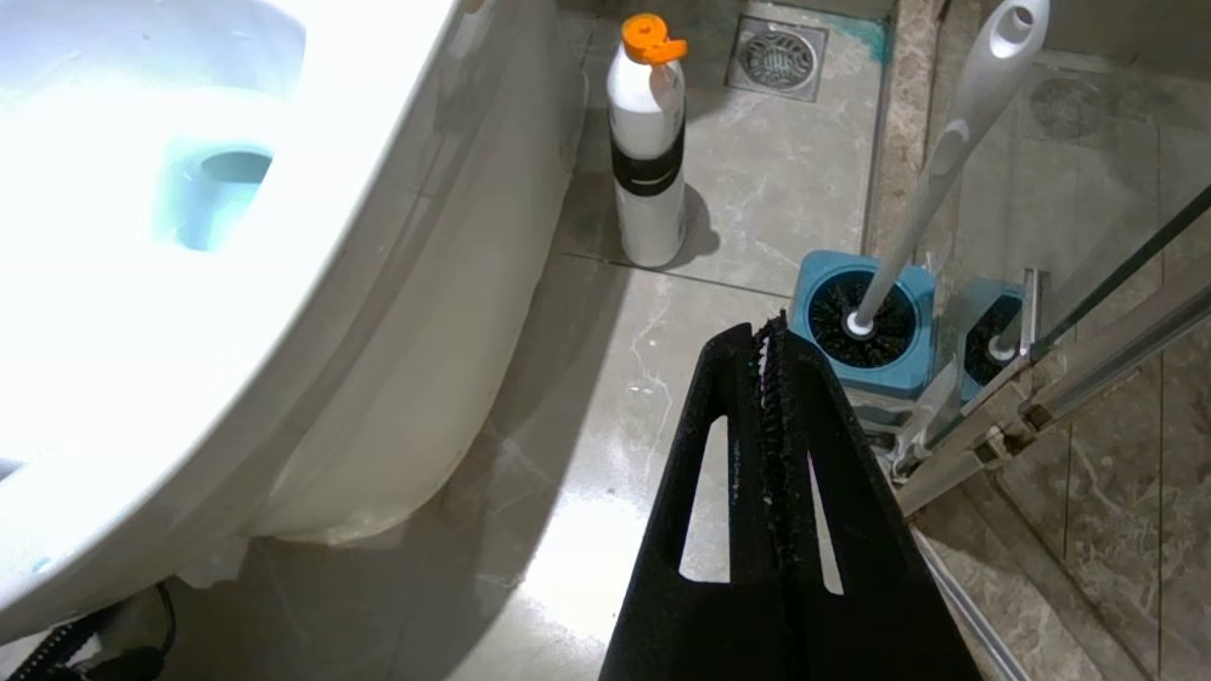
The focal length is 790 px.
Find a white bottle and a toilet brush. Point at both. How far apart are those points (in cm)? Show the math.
White bottle: at (643, 71), depth ≈ 53.2 cm
Toilet brush: at (865, 299), depth ≈ 53.9 cm
Offset across the image ≈ 21.7 cm
Depth offset = 53.9 - 53.2 = 0.7 cm
Distance = √(offset across the image² + depth offset²) = √(21.7² + 0.7²) = 21.7 cm
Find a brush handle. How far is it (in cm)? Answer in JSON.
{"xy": [1010, 38], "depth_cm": 32.0}
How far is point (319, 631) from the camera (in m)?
0.65
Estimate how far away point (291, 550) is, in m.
0.67
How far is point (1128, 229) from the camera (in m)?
0.30
